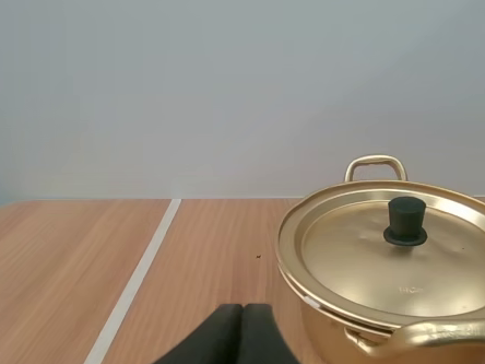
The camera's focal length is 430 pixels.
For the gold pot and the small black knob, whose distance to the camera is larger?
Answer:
I'd go with the small black knob.
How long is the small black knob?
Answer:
around 33 millimetres
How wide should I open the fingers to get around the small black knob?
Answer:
It measures about 21 millimetres.
